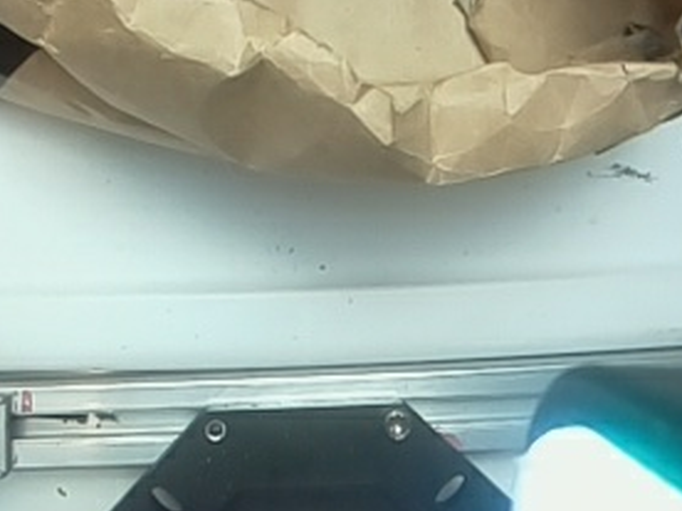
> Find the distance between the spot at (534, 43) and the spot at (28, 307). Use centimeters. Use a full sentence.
The actual distance between the spot at (534, 43) and the spot at (28, 307) is close to 20.5 cm.
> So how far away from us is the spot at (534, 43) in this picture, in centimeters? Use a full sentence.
From where the picture was taken, the spot at (534, 43) is about 30.4 cm away.
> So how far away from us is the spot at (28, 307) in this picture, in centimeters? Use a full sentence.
The distance from the camera to the spot at (28, 307) is 27.2 cm.
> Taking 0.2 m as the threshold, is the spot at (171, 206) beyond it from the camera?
Yep.
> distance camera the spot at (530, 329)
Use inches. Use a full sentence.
Measured from the camera, the spot at (530, 329) is 11.9 in away.
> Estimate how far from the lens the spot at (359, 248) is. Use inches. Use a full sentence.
The spot at (359, 248) lies at roughly 11.5 in from the camera.
